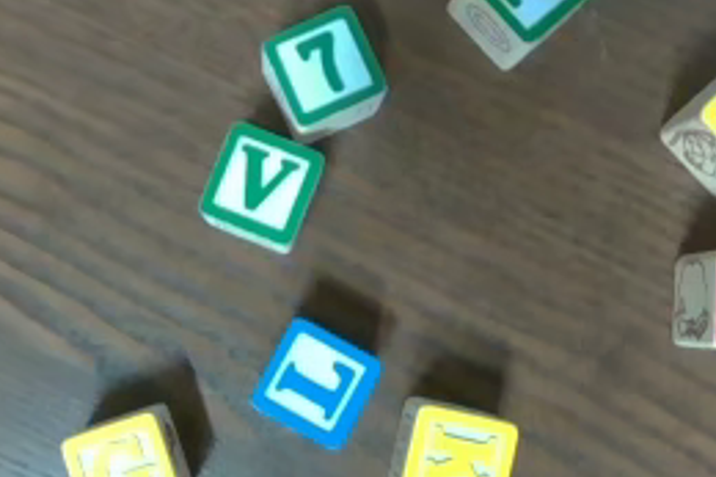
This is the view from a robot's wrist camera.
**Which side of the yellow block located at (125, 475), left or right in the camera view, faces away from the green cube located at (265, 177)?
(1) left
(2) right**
(1) left

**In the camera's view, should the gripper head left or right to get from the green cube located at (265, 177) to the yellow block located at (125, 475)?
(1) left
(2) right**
(1) left

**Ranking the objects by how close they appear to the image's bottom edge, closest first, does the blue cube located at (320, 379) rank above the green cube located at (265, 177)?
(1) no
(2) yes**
(2) yes

